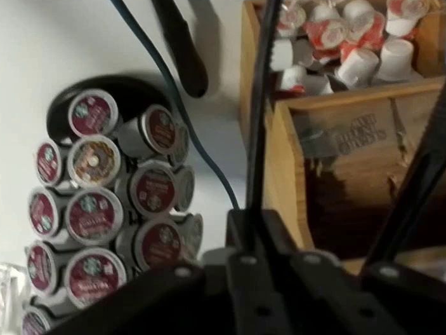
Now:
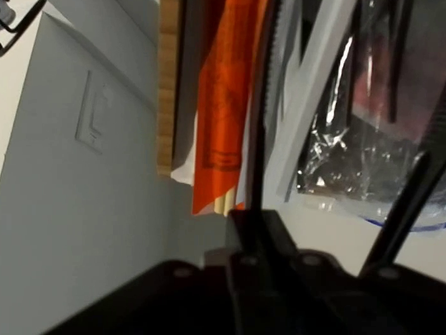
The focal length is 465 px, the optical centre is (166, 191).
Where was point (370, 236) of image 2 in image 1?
out of view
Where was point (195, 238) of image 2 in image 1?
out of view
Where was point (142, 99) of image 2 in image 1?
hidden
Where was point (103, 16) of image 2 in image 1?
hidden
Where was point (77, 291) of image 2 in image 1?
out of view
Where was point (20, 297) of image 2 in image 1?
out of view
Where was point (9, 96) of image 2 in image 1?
out of view
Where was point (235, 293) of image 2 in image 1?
on the gripper
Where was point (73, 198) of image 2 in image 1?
out of view
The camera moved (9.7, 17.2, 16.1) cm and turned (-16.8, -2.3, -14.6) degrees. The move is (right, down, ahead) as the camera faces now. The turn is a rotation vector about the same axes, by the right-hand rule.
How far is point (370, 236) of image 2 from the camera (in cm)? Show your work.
Same point in image 1: out of view, so can't triangulate
Estimated depth: about 77.8 cm
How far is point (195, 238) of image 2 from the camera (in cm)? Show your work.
Same point in image 1: out of view, so can't triangulate
Estimated depth: about 94.3 cm
